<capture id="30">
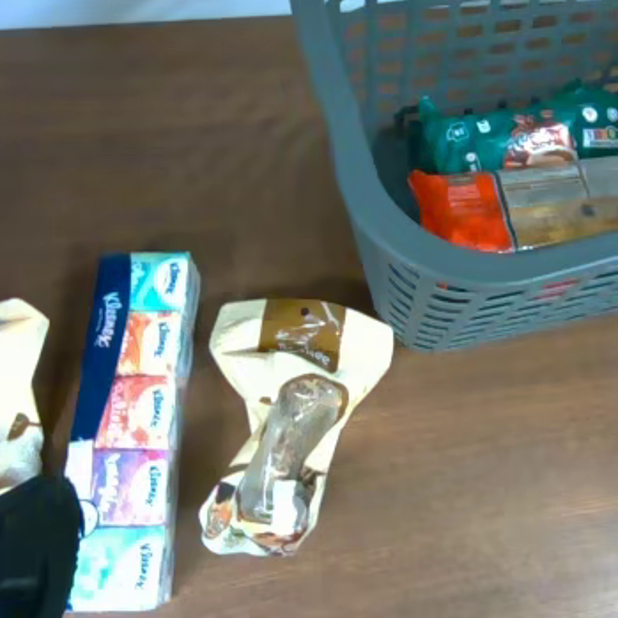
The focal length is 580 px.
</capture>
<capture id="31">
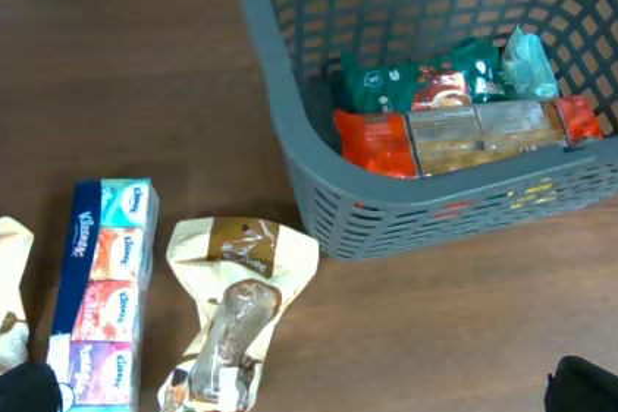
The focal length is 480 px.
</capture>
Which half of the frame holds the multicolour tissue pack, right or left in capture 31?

left

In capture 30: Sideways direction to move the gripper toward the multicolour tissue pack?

left

